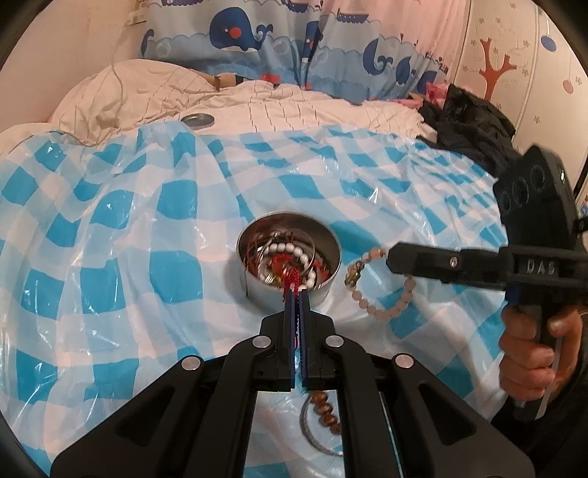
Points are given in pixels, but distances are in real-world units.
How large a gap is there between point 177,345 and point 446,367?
25.8cm

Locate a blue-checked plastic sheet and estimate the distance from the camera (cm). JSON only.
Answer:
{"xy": [154, 206], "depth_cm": 23.2}

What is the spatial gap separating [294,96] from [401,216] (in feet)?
2.404

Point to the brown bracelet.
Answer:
(325,406)

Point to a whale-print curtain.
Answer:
(279,37)

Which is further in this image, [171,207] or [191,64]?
[191,64]

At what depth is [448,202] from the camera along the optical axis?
37.3cm

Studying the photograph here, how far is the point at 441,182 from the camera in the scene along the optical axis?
448 millimetres

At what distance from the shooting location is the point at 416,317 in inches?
8.41

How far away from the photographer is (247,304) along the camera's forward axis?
212mm

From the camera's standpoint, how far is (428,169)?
52.8 cm

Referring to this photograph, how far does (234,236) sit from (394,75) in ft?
4.172

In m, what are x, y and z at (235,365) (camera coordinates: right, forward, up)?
(-0.018, 0.064, -0.041)

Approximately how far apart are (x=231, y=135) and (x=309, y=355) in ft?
1.714

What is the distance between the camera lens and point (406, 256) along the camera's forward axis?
0.121 meters

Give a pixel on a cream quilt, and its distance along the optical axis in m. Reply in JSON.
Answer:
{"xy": [154, 96], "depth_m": 0.554}

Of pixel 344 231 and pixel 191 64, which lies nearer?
pixel 344 231

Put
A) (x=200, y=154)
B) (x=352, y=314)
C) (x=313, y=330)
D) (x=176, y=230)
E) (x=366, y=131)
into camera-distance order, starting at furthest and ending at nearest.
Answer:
(x=366, y=131) → (x=200, y=154) → (x=176, y=230) → (x=352, y=314) → (x=313, y=330)

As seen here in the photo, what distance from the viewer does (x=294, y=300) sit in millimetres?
112

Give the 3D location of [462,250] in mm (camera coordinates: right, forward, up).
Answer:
(95, 101, -6)

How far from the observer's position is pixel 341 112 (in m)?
0.718
